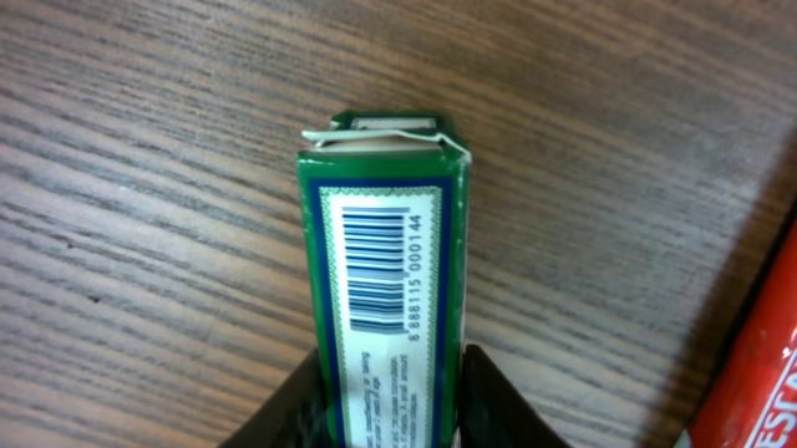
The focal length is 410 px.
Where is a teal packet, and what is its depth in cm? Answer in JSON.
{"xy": [382, 167], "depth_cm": 6.5}
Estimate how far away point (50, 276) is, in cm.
10.2
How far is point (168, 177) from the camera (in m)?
0.092
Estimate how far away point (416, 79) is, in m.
0.084
